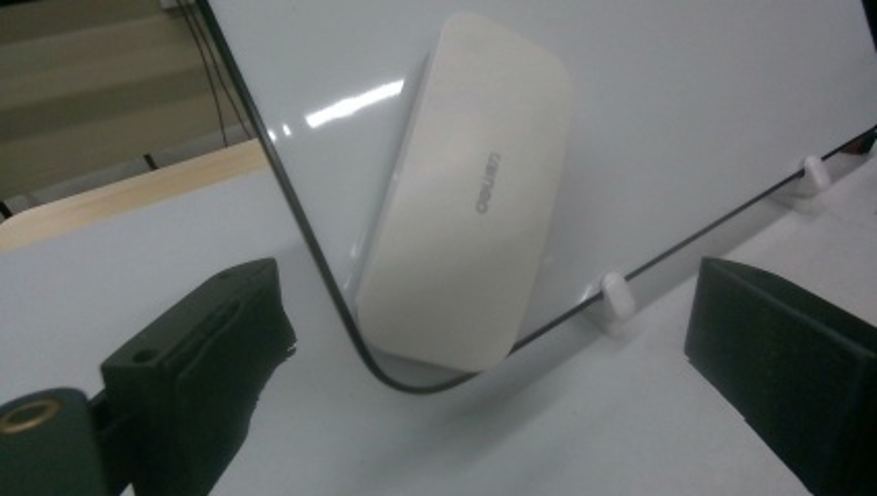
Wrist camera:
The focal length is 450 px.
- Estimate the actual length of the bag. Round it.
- Bag not found
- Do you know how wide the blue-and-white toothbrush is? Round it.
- Blue-and-white toothbrush not found
